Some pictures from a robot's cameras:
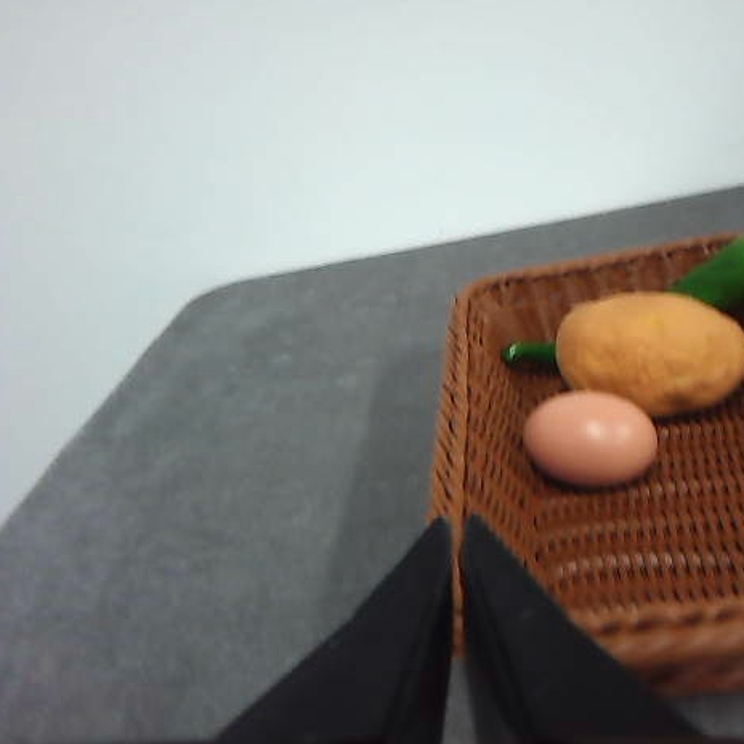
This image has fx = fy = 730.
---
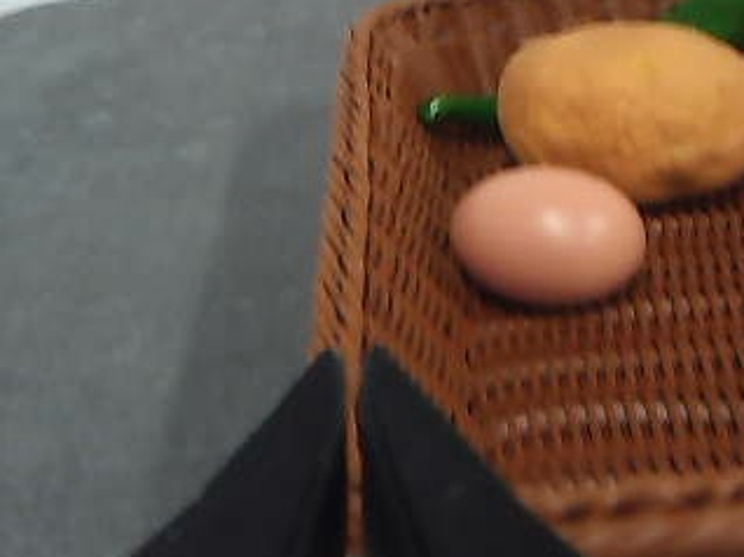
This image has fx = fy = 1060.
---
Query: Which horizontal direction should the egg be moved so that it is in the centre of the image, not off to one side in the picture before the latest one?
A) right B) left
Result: B
